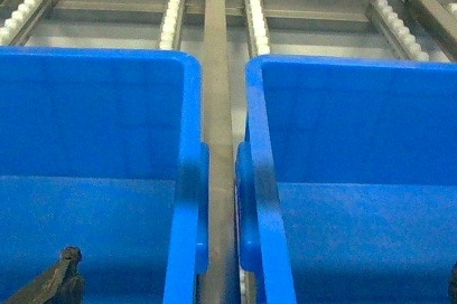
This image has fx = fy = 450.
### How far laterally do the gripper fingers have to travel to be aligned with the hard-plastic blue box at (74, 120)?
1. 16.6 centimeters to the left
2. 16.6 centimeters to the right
1. 16.6 centimeters to the left

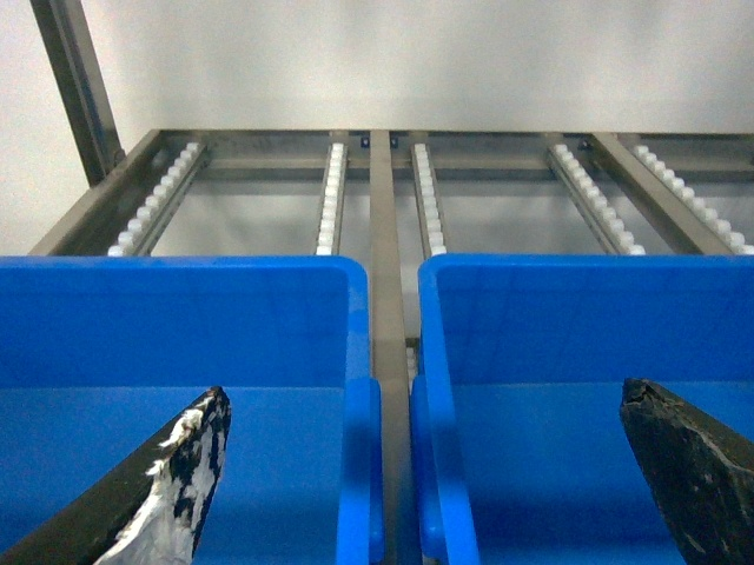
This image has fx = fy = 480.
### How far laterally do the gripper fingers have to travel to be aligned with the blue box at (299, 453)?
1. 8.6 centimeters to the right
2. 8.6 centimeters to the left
2. 8.6 centimeters to the left

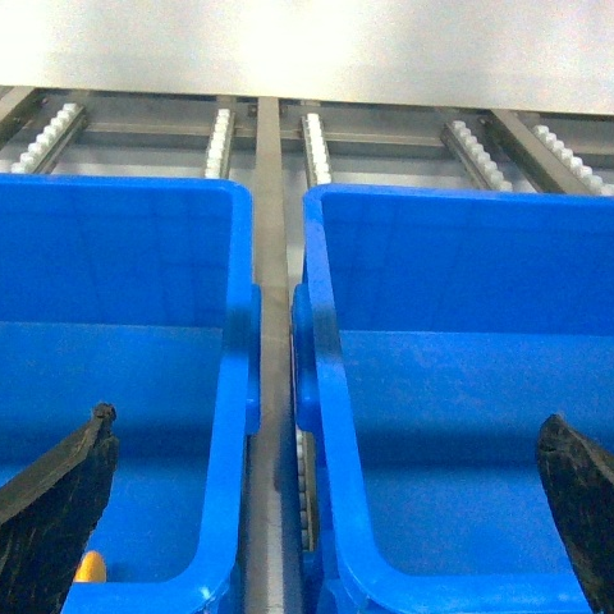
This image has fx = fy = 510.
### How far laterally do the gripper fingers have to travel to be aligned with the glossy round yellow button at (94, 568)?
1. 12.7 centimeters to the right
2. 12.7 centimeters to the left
2. 12.7 centimeters to the left

